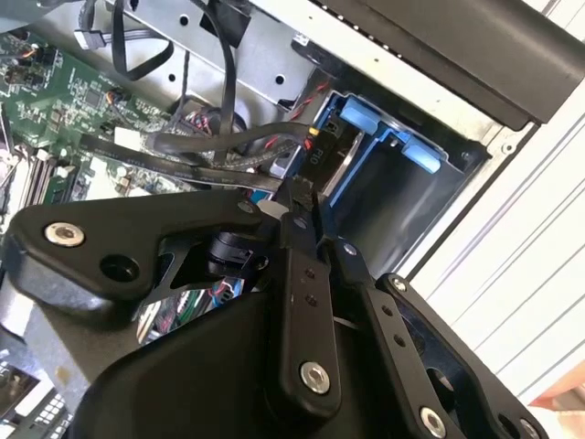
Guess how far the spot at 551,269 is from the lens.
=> 334 mm
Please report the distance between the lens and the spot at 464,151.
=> 150 mm
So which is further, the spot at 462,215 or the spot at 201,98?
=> The spot at 201,98
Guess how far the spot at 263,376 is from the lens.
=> 68 mm
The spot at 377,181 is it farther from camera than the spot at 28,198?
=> No
